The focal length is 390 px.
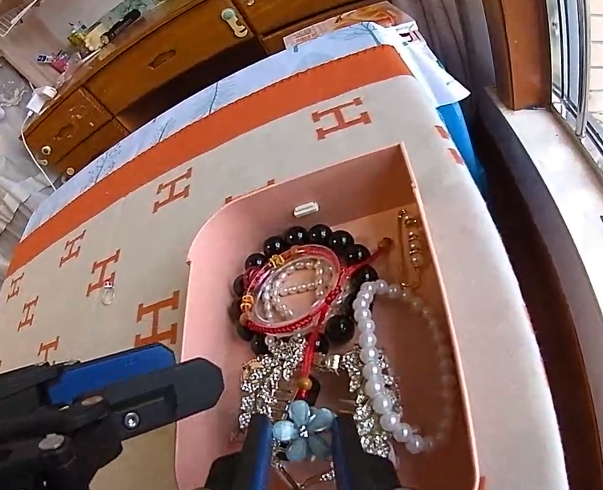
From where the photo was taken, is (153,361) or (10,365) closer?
(153,361)

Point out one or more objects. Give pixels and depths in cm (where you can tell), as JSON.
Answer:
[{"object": "pearl strand", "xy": [376, 345]}, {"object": "sill", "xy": [580, 268], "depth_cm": 50.7}, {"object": "pink tray", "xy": [199, 345], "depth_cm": 19.1}, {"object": "blue flower ornament", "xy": [302, 431], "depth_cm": 11.4}]

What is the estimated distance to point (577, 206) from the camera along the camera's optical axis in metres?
0.546

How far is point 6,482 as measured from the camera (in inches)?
2.03

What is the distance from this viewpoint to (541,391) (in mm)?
141

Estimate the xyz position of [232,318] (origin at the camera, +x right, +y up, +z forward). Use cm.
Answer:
(-4.2, -4.4, 22.5)

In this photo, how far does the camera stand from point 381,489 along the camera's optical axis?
75 mm

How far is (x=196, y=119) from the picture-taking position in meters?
0.448

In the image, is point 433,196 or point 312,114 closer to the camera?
point 433,196

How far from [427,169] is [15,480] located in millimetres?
258

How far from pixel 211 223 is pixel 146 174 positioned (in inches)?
9.59

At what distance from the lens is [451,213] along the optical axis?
216 mm

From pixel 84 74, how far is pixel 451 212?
1.123 metres

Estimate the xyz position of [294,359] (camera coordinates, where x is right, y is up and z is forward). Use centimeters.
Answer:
(-0.3, -5.1, 16.5)

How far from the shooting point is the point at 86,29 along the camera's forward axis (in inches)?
46.83

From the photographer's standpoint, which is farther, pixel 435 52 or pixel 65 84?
pixel 65 84

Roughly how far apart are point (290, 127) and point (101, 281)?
0.232 m

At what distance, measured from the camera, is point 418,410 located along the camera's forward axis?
6.06 inches
